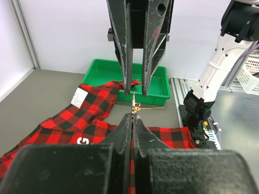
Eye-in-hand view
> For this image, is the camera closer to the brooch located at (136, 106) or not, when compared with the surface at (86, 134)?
yes
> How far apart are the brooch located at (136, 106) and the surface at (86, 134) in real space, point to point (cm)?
41.0 cm
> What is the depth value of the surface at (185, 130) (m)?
0.576 m
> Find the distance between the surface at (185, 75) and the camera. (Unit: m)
0.843 m
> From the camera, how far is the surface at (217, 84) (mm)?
460 mm
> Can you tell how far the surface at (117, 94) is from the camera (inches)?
24.6 in
